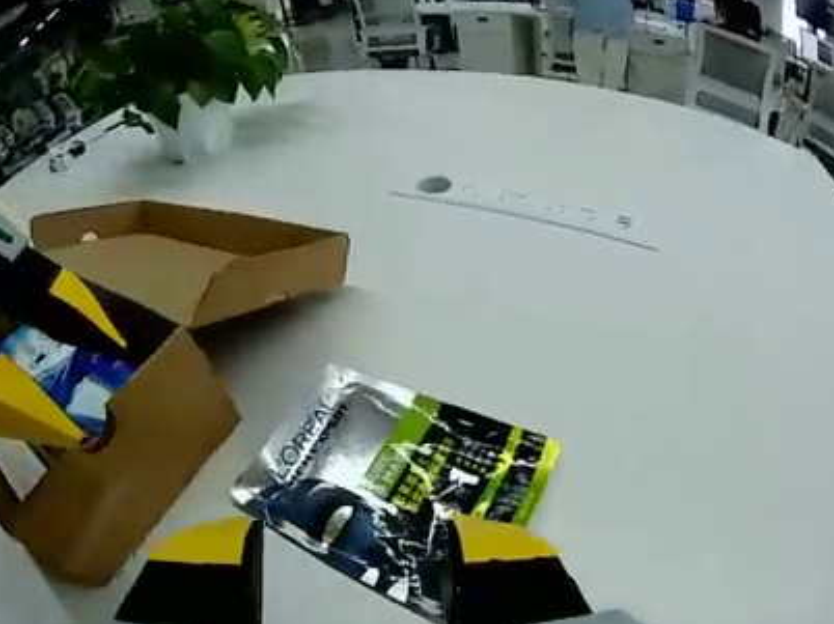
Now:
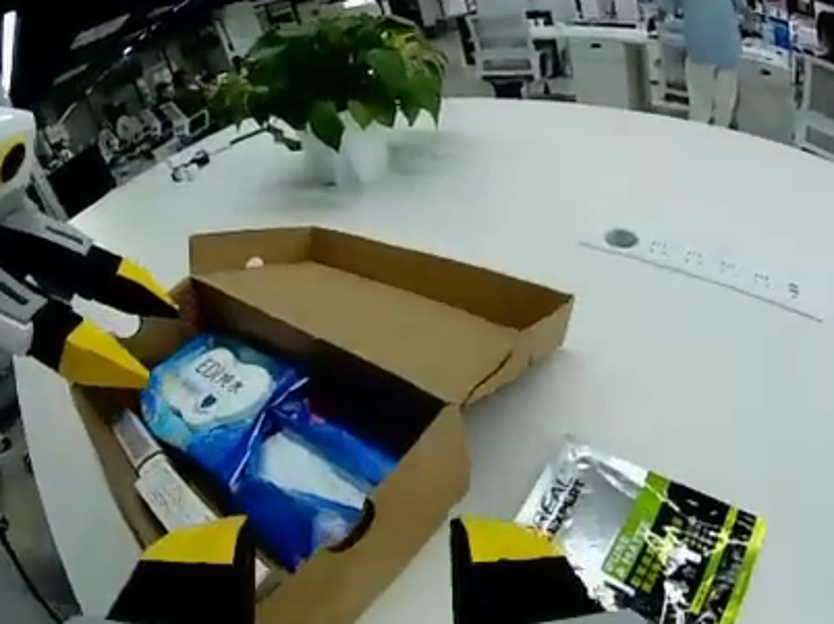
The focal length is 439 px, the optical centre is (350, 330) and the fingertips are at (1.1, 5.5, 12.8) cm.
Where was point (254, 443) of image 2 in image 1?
[65, 387]
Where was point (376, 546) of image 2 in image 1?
[133, 455]
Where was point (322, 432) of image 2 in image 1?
[119, 372]
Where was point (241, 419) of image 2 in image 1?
[62, 370]
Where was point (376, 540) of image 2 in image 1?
[131, 448]
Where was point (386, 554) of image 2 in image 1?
[158, 464]
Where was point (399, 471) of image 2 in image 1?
[133, 383]
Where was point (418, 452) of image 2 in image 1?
[149, 371]
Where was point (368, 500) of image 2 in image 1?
[109, 411]
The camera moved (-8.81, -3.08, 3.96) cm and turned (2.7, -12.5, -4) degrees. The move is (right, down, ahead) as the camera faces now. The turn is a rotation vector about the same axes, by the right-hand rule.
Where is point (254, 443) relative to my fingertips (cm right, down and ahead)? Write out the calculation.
Match in image 1: (65, 387)
Lens distortion: too large to triangulate
Estimated depth ≈ 26.9 cm
Right of the camera ≈ -6.1 cm
Down from the camera ≈ 7.2 cm
From the fingertips = (right, down, depth) − fingertips = (-6.1, 7.2, 26.9) − (1.1, 5.5, 12.8) = (-7.2, 1.7, 14.1) cm
Would the fingertips close on that exact spot? no
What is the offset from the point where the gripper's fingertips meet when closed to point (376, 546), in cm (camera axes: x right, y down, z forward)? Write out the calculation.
Match in image 1: (133, 455)
Lens distortion: too large to triangulate
Estimated depth ≈ 18.9 cm
Right of the camera ≈ 1.2 cm
Down from the camera ≈ 10.2 cm
From the fingertips = (right, down, depth) − fingertips = (1.2, 10.2, 18.9) − (1.1, 5.5, 12.8) = (0.1, 4.7, 6.1) cm
Would the fingertips close on that exact spot? no
